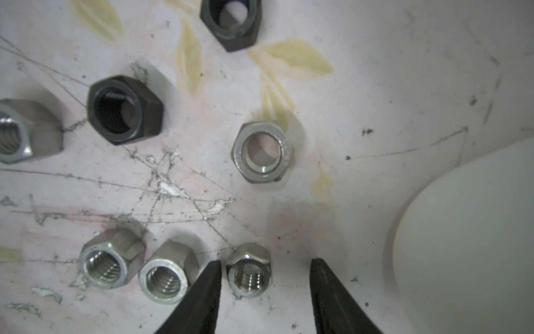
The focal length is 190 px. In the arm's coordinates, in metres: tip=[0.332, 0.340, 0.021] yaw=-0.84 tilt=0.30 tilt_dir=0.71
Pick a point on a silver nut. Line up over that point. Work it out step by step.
Silver nut: pixel (167, 274)
Going straight down, the gripper lands at: (265, 271)
Error right in the picture ~ -0.051 m
Error up in the picture ~ -0.003 m
Picture right, in the arm's axes = (cos(yaw), sin(yaw)) = (cos(-0.84), sin(-0.84)) = (0.667, -0.745)
Picture up, in the arm's axes = (-sin(yaw), cos(yaw)) = (0.745, 0.667)
Move = error right * picture right + error up * picture up = -0.051 * (0.667, -0.745) + (-0.003) * (0.745, 0.667) = (-0.036, 0.036) m
Target = tip + move = (0.332, 0.340) + (-0.036, 0.036) = (0.296, 0.376) m
Length of the move = sqrt((-0.036)**2 + 0.036**2) = 0.051 m
Lined up before moving (within 0.02 m)? 0.051 >= 0.02, so no
